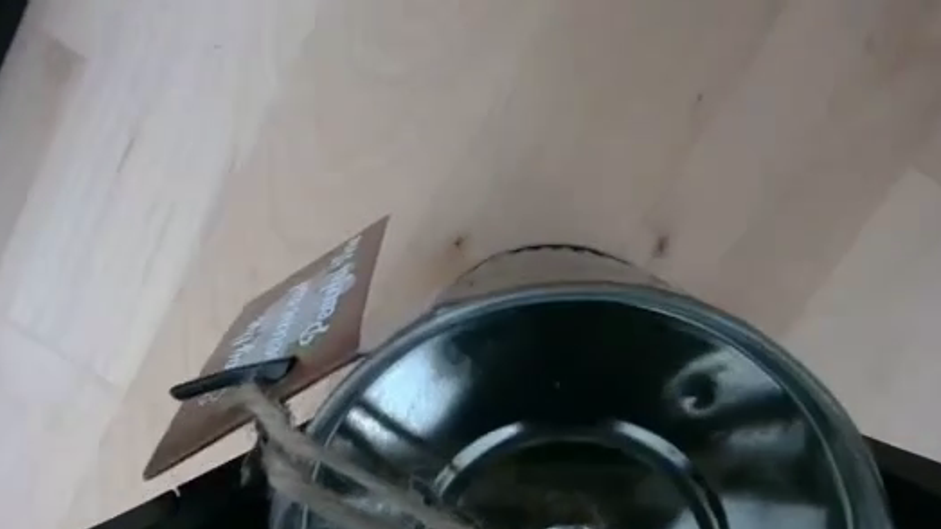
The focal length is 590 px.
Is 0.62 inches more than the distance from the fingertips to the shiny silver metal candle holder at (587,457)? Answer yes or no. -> No.
